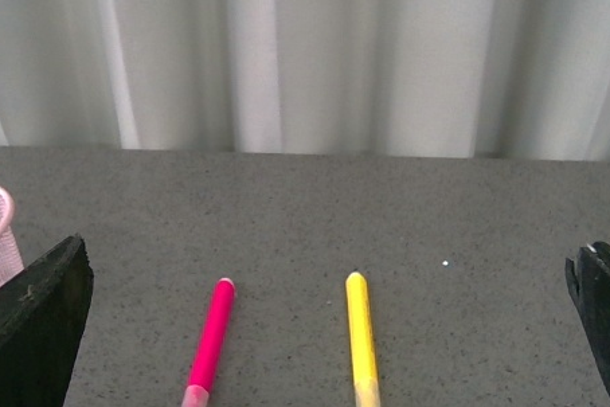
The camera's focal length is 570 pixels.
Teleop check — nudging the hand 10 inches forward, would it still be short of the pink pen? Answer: No.
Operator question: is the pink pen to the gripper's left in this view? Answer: Yes.
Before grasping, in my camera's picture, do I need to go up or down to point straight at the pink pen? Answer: down
